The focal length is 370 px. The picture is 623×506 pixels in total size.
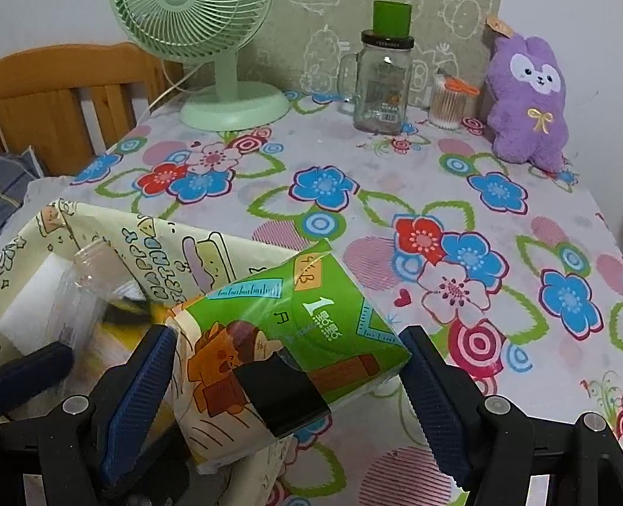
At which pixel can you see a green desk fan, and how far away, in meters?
[195,2], 0.327 meters

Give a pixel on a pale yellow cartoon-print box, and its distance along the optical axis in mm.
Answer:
(147, 239), 201 mm

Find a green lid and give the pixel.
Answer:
(392, 19)

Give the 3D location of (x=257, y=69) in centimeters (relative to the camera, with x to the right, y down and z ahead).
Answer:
(-9.4, -33.1, 59.8)

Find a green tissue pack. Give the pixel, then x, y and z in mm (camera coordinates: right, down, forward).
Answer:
[290,340], at (-6, 26, 107)

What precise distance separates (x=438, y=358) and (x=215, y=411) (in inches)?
2.54

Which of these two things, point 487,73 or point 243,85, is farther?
point 243,85

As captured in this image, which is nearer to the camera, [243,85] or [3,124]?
[243,85]

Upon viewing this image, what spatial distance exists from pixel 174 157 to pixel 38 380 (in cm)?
37.4

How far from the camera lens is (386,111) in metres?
0.462

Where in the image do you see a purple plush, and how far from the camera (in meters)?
(527, 103), 0.423 meters

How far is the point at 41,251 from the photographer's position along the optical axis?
20.0 cm

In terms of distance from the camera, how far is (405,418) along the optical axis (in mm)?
216

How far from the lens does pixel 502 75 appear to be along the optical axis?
17.38 inches

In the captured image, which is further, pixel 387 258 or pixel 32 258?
pixel 387 258

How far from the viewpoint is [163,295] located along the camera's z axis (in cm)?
22.9

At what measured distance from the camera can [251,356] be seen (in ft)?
0.345

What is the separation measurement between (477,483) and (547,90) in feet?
1.807

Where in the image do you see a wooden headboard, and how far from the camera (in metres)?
[52,97], 0.653 metres

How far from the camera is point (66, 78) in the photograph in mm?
612

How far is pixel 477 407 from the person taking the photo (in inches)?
2.96

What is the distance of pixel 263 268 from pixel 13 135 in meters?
1.066

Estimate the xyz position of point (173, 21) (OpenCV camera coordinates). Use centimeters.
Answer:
(-16.0, -27.3, 34.6)
